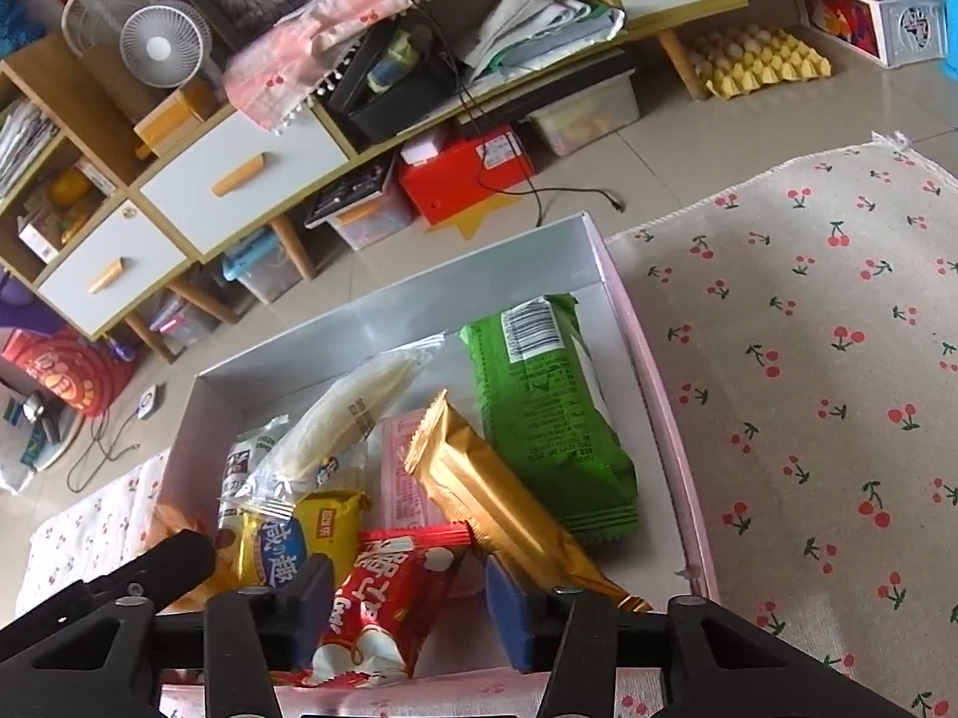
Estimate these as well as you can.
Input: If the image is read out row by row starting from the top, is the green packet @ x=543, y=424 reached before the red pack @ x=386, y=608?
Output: Yes.
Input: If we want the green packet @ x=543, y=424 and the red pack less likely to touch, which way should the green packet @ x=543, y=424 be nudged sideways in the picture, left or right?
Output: Right.
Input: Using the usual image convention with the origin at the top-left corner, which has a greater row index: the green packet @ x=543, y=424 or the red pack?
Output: The red pack.
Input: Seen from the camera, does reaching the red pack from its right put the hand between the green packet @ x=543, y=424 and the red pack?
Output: Yes.
